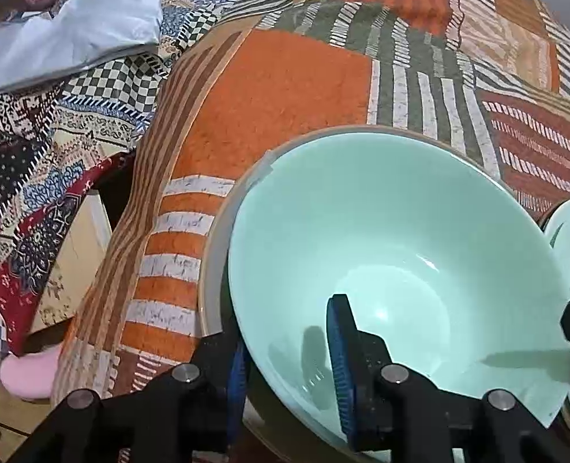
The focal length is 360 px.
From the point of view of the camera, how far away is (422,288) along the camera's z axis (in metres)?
0.16

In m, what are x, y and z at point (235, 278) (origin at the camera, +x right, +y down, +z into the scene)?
(-0.014, 0.014, 0.102)

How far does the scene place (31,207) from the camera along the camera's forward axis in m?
0.39

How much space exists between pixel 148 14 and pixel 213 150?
0.48 m

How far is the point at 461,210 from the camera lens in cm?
15.9

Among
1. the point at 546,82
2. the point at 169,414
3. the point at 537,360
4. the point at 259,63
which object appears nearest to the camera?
the point at 169,414

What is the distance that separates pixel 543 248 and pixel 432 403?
4.65 inches

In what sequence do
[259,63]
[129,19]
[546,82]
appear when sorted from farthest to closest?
[129,19] → [546,82] → [259,63]

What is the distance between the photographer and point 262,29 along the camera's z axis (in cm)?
29.2

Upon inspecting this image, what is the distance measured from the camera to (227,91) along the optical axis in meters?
0.24

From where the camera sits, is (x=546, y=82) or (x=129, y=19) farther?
(x=129, y=19)

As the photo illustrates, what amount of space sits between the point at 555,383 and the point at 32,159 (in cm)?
58.6

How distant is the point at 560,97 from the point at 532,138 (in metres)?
0.17

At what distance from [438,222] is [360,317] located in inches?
2.45

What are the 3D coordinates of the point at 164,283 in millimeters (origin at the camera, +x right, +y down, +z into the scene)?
(-56, 25, 157)

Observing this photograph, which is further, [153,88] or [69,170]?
[153,88]

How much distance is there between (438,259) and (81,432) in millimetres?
161

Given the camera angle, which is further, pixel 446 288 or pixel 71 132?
pixel 71 132

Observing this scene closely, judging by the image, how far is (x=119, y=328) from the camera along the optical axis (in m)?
0.16

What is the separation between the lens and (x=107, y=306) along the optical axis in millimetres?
188

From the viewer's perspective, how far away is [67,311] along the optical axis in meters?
0.29

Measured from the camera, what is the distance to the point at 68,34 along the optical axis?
44.2 centimetres

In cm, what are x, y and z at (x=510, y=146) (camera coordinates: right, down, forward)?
(18.3, -6.8, 24.0)
